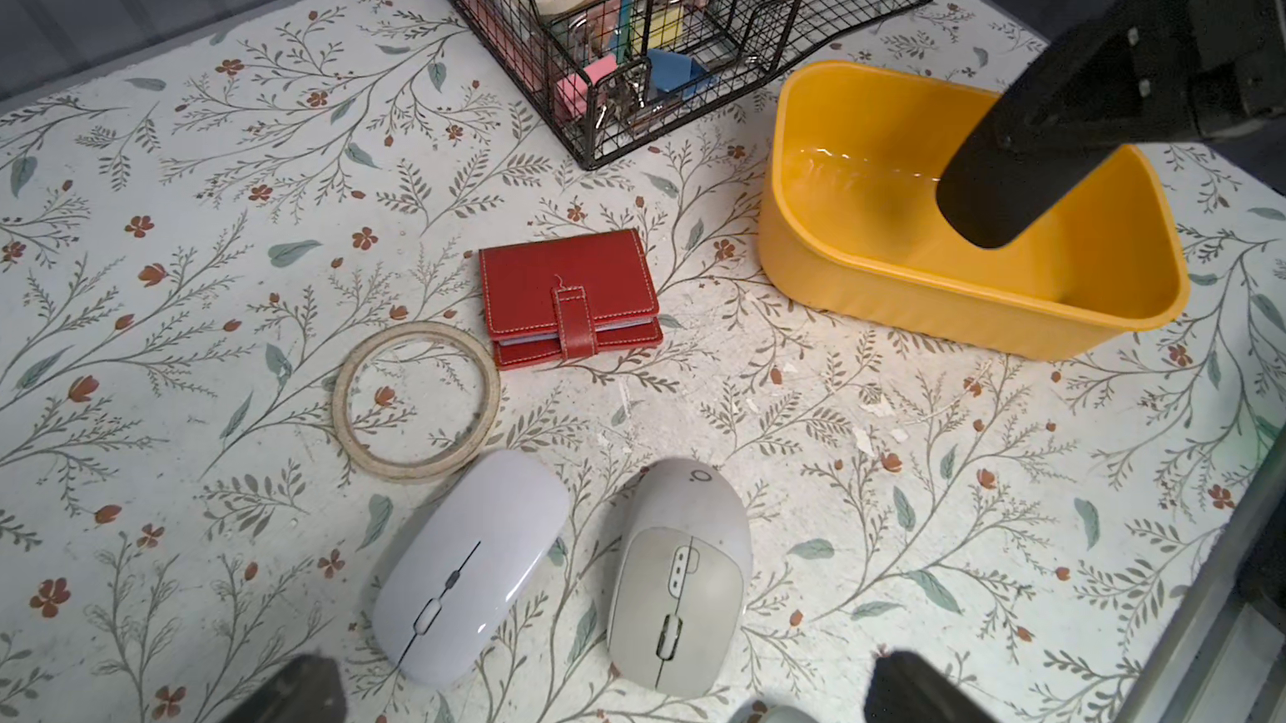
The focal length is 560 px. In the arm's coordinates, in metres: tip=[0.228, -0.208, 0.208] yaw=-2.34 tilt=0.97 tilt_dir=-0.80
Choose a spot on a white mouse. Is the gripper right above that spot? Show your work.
White mouse: pixel (470, 564)
Where the gripper would land: (574, 687)
Gap right in the picture ≈ -0.050 m
Gap up in the picture ≈ 0.047 m
Picture right, in the arm's axes = (cos(yaw), sin(yaw)) = (cos(-2.34), sin(-2.34)) = (-0.696, -0.718)
Picture up, in the arm's axes = (-sin(yaw), cos(yaw)) = (0.718, -0.696)
Move = gap right × picture right + gap up × picture up = -0.050 × (-0.696, -0.718) + 0.047 × (0.718, -0.696) = (0.069, 0.003) m
New position = tip + move = (0.228, -0.208) + (0.069, 0.003) = (0.297, -0.205) m
Distance to move = √(0.069² + 0.003²) = 0.069 m
Lined up (within 0.02 m)? 0.069 ≥ 0.02, so no
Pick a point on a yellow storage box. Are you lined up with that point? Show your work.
Yellow storage box: pixel (921, 296)
Where the gripper would land: (574, 687)
Gap right in the picture ≈ 0.198 m
Gap up in the picture ≈ 0.187 m
Picture right, in the arm's axes = (cos(yaw), sin(yaw)) = (cos(-2.34), sin(-2.34)) = (-0.696, -0.718)
Picture up, in the arm's axes = (-sin(yaw), cos(yaw)) = (0.718, -0.696)
Move = gap right × picture right + gap up × picture up = 0.198 × (-0.696, -0.718) + 0.187 × (0.718, -0.696) = (-0.004, -0.272) m
New position = tip + move = (0.228, -0.208) + (-0.004, -0.272) = (0.224, -0.480) m
Distance to move = √((-0.004)² + (-0.272)²) = 0.272 m
Lined up (within 0.02 m)? 0.272 ≥ 0.02, so no
